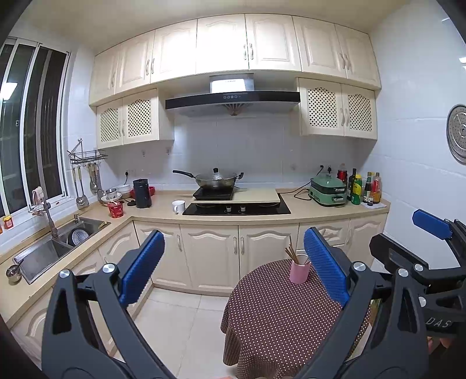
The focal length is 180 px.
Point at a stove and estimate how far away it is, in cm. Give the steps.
Pixel: (214, 208)
Opposite edges: (185, 210), (285, 204)
Size in the image = √((285 − 185)² + (210 − 204)²) = 100 px
True size ≈ 75.9 cm
Distance from the camera = focal length × true size / size in the image = 180 × 75.9 / 100 = 136.6 cm
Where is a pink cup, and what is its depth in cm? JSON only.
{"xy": [298, 271], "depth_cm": 61.9}
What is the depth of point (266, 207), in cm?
130.4
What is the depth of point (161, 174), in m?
1.71
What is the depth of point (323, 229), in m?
1.10
